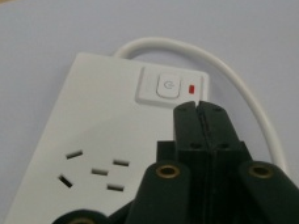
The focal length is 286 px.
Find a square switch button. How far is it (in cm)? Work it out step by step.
Position in the image: (168, 85)
Edge pixels: (157, 84), (178, 87)
Span in pixels = √((178 − 157)² + (87 − 84)²) = 21 px
Real span ≈ 1.2 cm
Depth = focal length × real span / span in pixels = 286 × 1.2 / 21 = 16.3 cm
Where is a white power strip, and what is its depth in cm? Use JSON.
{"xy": [100, 143], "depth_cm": 14.4}
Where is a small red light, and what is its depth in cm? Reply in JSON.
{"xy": [192, 89], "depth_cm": 16.8}
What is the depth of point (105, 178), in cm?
13.4
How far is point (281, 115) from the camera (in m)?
0.20
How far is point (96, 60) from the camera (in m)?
0.17
